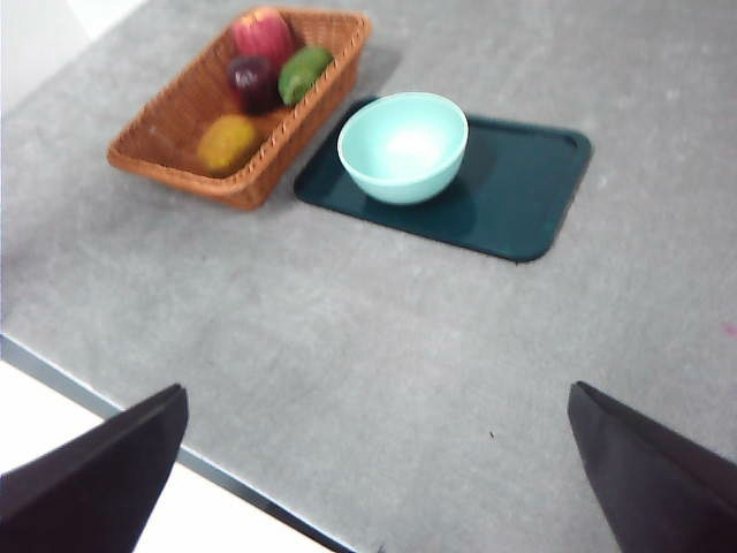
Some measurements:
[request] How much up-down offset separates the pale teal bowl at [403, 143] from the TCP's approach line in the tool frame?
[reply] 0.3 inches up
[request] How far in the gripper's pointing direction does the pale teal bowl at [403, 143] lie beyond the fingertips?
[reply] approx. 17.0 inches
[request] If the end effector travels 20 inches straight along where it's pointed, does it stop short of the dark tray at [504, 204]? Yes or no?
[reply] no
[request] Where is the pale teal bowl at [403, 143] left-right relative to the gripper fingers, and how far?
[reply] 1.0 inches to the right
[request] How far do I shift left or right to line up with the dark tray at [504, 204]?
[reply] 4.6 inches to the right
